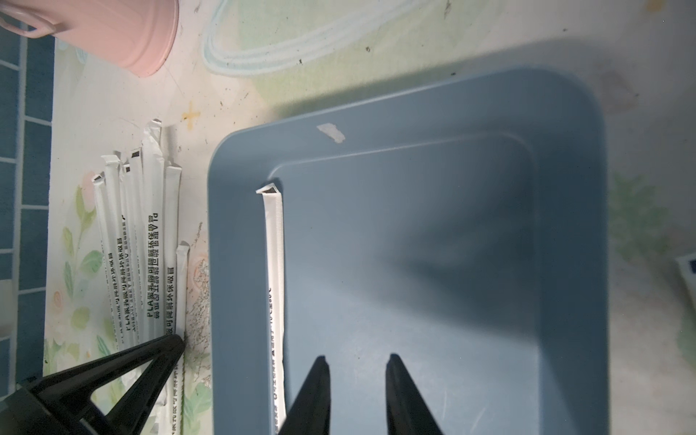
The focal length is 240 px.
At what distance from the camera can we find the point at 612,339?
0.359 ft

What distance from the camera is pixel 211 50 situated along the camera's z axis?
0.682 feet

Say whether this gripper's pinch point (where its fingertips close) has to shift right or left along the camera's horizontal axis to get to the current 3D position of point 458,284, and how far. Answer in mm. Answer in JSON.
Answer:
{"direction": "right", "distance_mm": 58}

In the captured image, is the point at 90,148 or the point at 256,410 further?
the point at 90,148

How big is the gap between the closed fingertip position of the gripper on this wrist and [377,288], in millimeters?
58

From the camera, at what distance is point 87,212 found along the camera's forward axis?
0.293 metres

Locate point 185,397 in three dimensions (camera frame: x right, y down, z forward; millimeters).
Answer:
(-152, 148, 224)

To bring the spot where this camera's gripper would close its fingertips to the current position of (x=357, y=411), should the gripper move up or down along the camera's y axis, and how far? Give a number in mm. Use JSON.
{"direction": "down", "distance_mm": 59}

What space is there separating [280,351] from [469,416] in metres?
0.122

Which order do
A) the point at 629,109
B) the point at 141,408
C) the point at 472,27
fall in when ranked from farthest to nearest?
the point at 141,408, the point at 472,27, the point at 629,109

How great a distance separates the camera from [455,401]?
0.133 meters

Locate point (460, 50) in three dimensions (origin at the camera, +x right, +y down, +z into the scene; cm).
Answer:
(6.0, -8.8, 13.2)

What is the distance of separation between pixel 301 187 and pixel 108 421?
17.9cm

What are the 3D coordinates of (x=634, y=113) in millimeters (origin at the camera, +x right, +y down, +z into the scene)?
(123, -45, 106)

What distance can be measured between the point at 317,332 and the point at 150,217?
205mm

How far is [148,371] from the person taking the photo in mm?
176

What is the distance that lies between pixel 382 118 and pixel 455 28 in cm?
6.8

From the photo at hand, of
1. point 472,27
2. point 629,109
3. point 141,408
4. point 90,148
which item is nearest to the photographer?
point 629,109

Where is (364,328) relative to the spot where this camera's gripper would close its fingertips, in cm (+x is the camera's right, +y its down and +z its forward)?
(0.8, 0.9, 5.7)

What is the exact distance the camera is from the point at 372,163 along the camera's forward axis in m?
0.149

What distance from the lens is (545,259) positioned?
0.117m

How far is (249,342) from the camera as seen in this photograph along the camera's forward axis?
6.65 inches

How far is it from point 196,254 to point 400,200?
18.6 centimetres

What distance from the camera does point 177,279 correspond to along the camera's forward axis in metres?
0.225

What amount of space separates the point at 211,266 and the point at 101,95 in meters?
0.287

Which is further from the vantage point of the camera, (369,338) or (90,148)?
(90,148)
